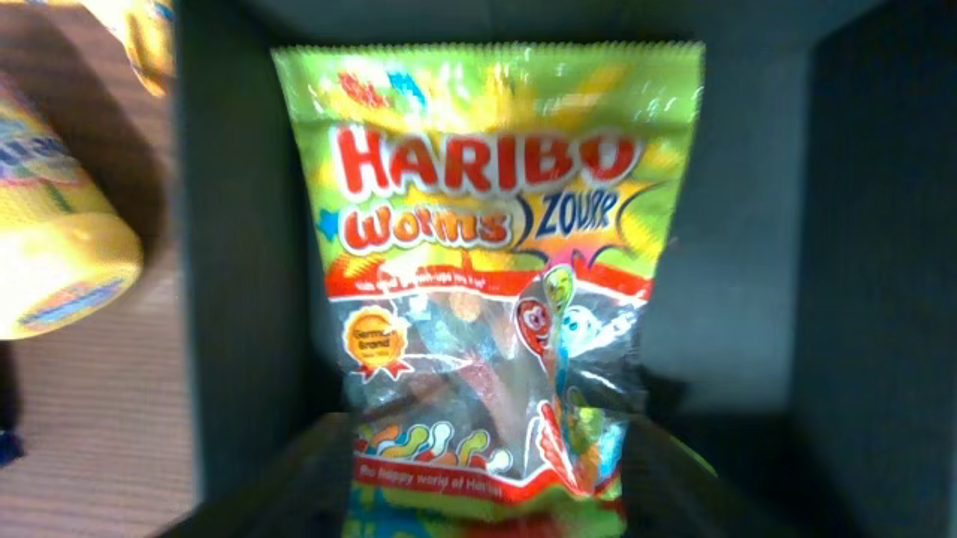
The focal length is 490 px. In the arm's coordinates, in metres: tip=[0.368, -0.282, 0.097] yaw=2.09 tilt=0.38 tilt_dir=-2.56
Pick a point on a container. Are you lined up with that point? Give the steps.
Container: at (799, 341)
Where the gripper would land: (484, 354)
Error right in the image ≈ 0.118 m
Error up in the image ≈ 0.001 m
Image right, in the arm's axes = (cos(yaw), sin(yaw)) = (cos(2.09), sin(2.09)) = (-0.496, 0.868)
Image up, in the arm's axes = (-sin(yaw), cos(yaw)) = (-0.868, -0.496)
Move = error right × image right + error up × image up = 0.118 × (-0.496, 0.868) + 0.001 × (-0.868, -0.496) = (-0.059, 0.102) m
New position = tip + move = (0.368, -0.282) + (-0.059, 0.102) = (0.309, -0.180) m
Length of the move = √((-0.059)² + 0.102²) = 0.118 m
Lined up (within 0.02 m)? 0.118 ≥ 0.02, so no
